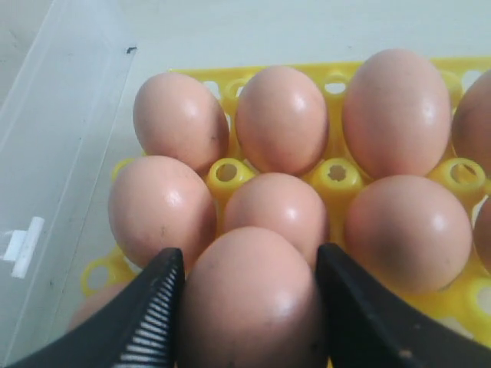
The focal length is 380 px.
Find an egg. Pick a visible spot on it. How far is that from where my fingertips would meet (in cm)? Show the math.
Where the fingertips would meet: pixel (249, 275), depth ≈ 12.0 cm
Egg: pixel (249, 310), depth ≈ 8.6 cm
Forward = object depth - fingertip depth = 8.6 - 12.0 = -3.4 cm
Right of the fingertips ≈ 0.0 cm
Down from the fingertips ≈ -0.1 cm
Total distance = √(forward² + right² + down²) = √((-3.4)² + 0.0² + (-0.1)²) = 3.4 cm
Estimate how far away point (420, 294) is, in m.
0.129
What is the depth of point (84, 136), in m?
0.240
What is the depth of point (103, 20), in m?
0.261
